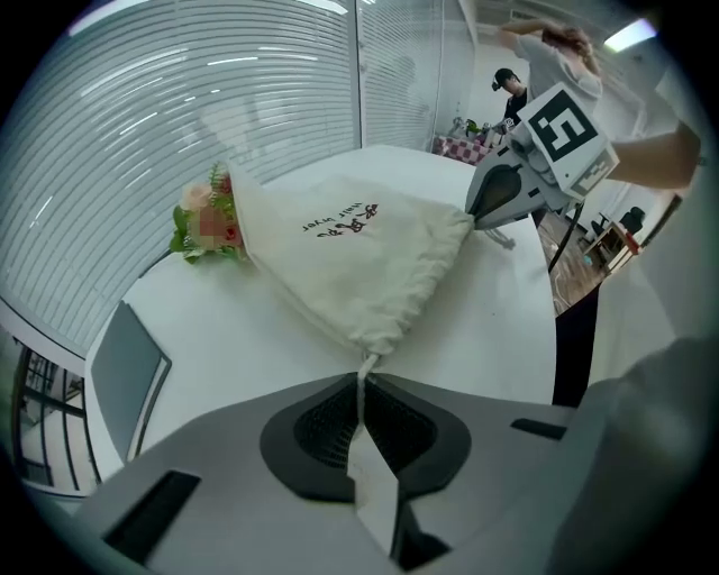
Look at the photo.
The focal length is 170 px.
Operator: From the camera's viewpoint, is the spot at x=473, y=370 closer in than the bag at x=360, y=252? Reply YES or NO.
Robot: YES
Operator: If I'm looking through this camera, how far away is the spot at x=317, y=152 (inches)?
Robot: 17.3 inches
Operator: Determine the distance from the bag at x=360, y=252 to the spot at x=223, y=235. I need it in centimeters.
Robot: 17.1 centimeters
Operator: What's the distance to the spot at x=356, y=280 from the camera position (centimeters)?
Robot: 14.7 centimeters
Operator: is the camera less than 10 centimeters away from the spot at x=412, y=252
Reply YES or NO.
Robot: NO
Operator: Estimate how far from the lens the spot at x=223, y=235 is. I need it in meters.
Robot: 0.171 meters
